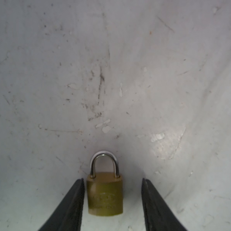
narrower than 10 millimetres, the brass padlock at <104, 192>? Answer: No
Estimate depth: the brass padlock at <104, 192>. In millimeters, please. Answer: 88
